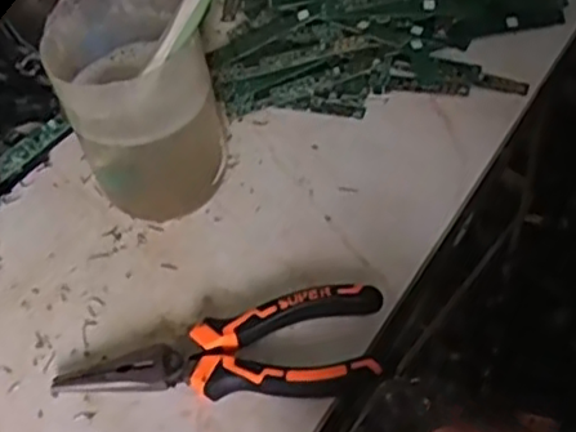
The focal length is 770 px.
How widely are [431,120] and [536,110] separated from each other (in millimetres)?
375

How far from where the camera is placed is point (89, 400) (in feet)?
1.195

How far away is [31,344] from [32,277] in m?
0.042

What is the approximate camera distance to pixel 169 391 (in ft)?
1.190

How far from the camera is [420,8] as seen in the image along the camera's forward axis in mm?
479

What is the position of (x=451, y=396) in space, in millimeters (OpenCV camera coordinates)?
(170, 187, 788)

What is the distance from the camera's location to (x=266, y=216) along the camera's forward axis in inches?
16.81

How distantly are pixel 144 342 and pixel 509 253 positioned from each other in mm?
521

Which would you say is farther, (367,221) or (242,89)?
(242,89)

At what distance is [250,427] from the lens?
349mm

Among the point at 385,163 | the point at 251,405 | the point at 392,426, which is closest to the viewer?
the point at 251,405

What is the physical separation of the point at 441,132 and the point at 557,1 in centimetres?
12.5

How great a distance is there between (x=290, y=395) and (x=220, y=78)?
0.732 feet

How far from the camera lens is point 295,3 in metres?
0.490

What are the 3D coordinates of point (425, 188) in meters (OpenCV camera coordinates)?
(0.077, -0.015, 0.430)

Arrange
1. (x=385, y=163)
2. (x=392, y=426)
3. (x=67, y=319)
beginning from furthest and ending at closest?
1. (x=392, y=426)
2. (x=385, y=163)
3. (x=67, y=319)

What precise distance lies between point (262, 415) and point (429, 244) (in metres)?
0.128

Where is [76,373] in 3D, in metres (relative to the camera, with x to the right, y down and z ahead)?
(-0.101, 0.075, 0.365)

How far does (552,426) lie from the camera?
0.749 meters

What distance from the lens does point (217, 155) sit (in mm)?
420

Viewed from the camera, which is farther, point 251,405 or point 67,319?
point 67,319

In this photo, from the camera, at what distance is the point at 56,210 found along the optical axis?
44.3 centimetres

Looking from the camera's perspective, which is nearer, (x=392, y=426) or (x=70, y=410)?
(x=70, y=410)
